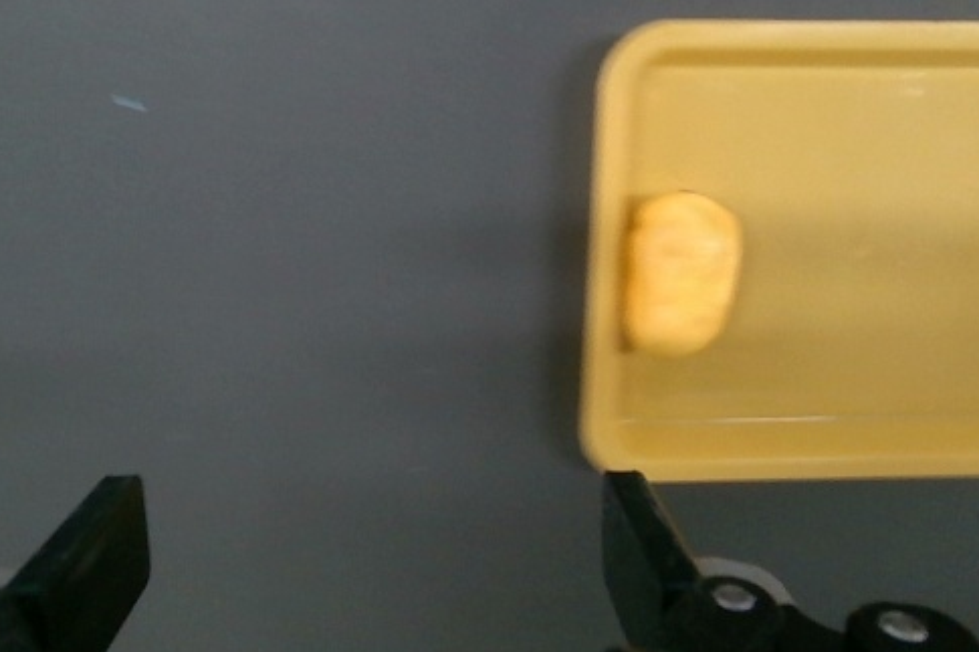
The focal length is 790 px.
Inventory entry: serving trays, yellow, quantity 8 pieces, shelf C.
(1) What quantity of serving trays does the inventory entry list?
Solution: 8 pieces
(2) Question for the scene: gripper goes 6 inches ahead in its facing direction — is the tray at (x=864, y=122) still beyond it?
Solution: yes
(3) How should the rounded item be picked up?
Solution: Grip it gently by its sides.
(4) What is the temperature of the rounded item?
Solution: Can't tell from the photo.
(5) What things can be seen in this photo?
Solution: A yellow tray holding a rounded yellowish-orange item, a grey surface with a small pale scrap on it, and black gripper fingers.
